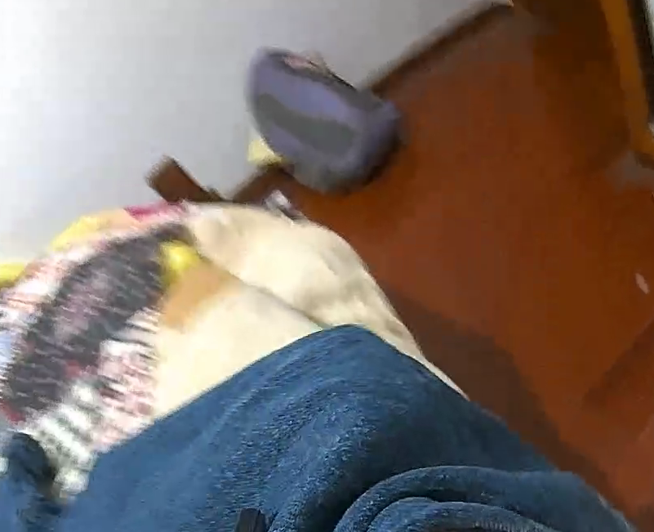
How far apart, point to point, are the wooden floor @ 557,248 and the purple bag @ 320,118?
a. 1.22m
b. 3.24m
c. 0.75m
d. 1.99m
c
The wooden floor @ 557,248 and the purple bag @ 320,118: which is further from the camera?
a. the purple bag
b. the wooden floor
a
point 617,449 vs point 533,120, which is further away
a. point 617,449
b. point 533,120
b
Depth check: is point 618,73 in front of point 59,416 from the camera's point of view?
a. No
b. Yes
a
